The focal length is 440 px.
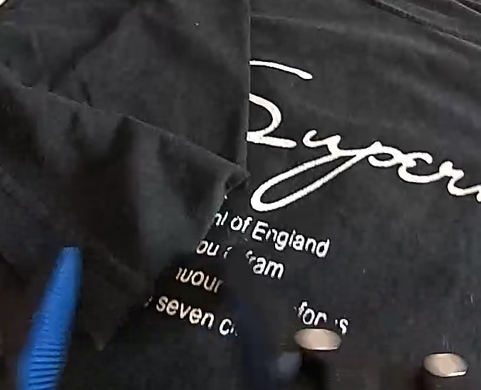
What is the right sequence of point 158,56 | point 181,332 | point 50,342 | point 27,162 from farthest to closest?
point 158,56 → point 27,162 → point 181,332 → point 50,342

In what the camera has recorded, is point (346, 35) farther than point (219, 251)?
Yes

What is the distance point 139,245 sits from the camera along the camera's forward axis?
120mm

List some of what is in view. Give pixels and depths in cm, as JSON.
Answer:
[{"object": "black T-shirt", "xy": [436, 60], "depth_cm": 16.4}]

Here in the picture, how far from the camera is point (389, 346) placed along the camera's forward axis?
109 millimetres

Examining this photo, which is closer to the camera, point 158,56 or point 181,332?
point 181,332

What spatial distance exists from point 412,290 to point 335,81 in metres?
0.08

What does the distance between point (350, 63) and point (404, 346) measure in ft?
0.35

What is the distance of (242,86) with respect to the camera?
15.7 cm

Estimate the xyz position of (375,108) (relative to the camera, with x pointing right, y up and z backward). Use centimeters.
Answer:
(4.9, 3.0, -15.3)

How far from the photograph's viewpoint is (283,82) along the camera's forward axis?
0.16 meters

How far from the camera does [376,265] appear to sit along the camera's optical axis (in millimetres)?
122

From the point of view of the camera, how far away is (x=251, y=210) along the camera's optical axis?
131 millimetres

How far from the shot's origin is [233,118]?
149 mm

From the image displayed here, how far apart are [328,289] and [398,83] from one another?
87 millimetres

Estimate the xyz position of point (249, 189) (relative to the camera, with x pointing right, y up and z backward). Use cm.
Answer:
(0.3, 0.2, -13.5)

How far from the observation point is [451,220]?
0.13 m
